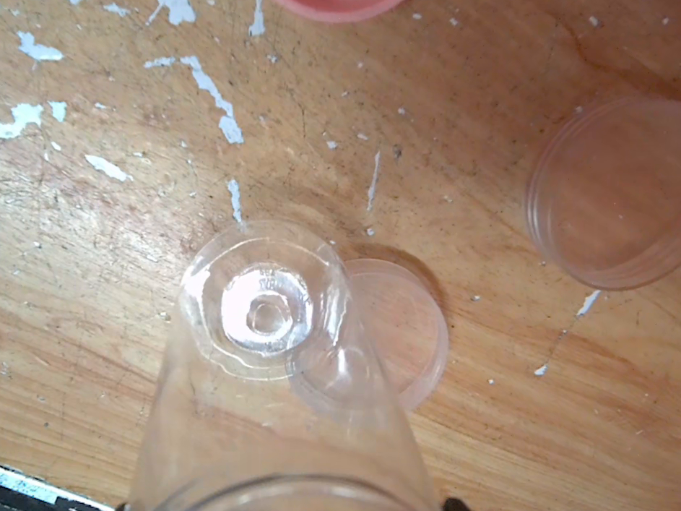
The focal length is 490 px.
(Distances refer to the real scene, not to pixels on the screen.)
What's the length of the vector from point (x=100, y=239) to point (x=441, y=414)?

16.0 centimeters

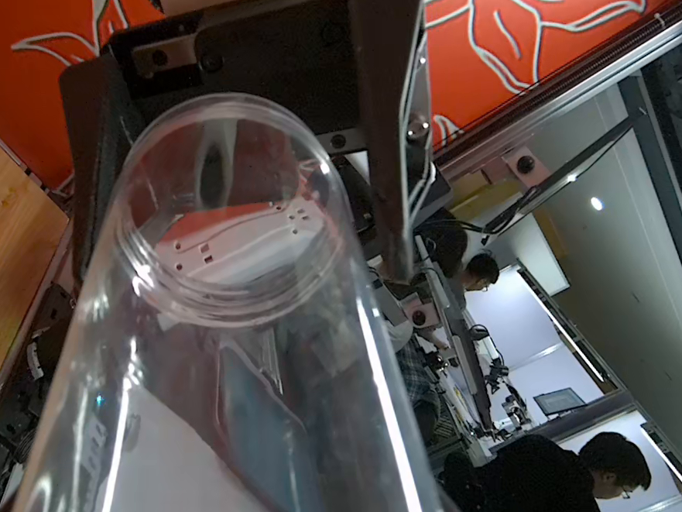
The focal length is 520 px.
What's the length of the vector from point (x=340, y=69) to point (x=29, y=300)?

50.1 centimeters

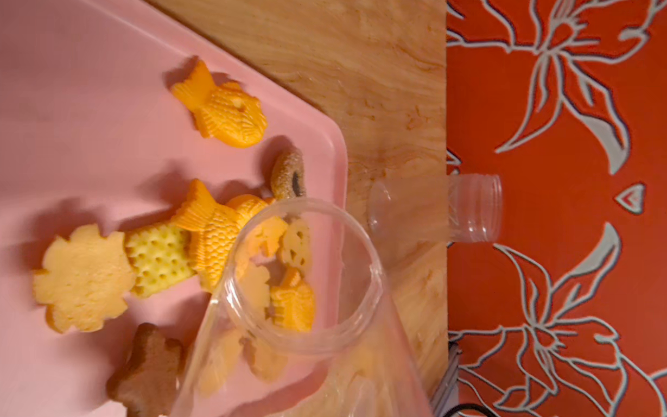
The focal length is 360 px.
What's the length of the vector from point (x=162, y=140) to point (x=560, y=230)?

69.7 centimeters

